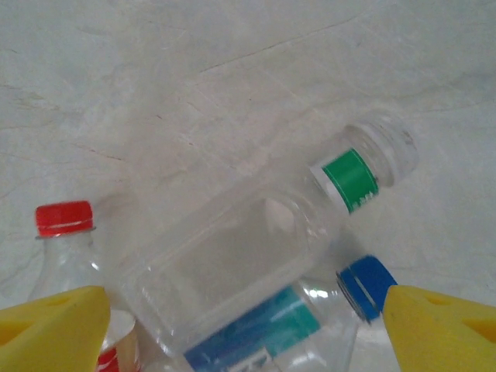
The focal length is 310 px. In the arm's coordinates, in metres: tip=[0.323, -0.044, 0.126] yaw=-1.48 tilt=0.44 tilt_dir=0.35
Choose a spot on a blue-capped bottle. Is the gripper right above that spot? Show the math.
Blue-capped bottle: pixel (302, 329)
Spot straight below the gripper: (259, 253)
Offset right in the picture: about 0.025 m
Offset up in the picture: about -0.063 m
Picture right, in the arm's axes = (cos(yaw), sin(yaw)) = (cos(-1.48), sin(-1.48)) = (0.091, -0.996)
Picture up, in the arm's axes = (-sin(yaw), cos(yaw)) = (0.996, 0.091)
Move = offset right * picture right + offset up * picture up = 0.025 * (0.091, -0.996) + (-0.063) * (0.996, 0.091) = (-0.060, -0.031) m
Goal = tip + move = (0.323, -0.044) + (-0.060, -0.031) = (0.263, -0.075) m
Distance to move = sqrt((-0.060)^2 + (-0.031)^2) = 0.068 m
Lined up (within 0.02 m)? 0.068 >= 0.02, so no
